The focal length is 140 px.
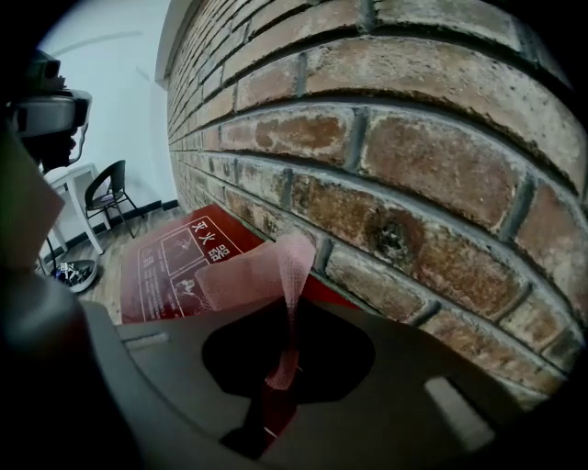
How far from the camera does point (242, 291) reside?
0.12 meters

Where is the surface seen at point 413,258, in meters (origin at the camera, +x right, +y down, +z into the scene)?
(0.090, 0.022, 0.084)

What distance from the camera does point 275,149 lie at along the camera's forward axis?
138 mm

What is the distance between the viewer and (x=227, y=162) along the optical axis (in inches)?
8.62

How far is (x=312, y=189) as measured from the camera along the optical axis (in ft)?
0.41

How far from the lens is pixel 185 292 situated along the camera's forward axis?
109 mm

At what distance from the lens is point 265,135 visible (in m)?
0.14

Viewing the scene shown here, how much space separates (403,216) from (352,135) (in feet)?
0.22

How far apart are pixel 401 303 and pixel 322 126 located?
0.17m

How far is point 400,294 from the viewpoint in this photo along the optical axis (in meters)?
0.10

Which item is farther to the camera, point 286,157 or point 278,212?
point 278,212

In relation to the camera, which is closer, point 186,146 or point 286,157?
point 286,157

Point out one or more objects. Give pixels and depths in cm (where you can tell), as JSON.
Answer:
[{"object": "cloth", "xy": [266, 272]}, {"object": "box", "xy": [175, 266], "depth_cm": 13.1}]

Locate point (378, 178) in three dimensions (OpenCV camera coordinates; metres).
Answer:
(0.060, -0.036, 0.085)

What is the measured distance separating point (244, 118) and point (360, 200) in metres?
0.18

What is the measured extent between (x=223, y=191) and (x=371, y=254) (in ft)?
0.95

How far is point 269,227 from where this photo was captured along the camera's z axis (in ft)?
0.65

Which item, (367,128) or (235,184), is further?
(235,184)
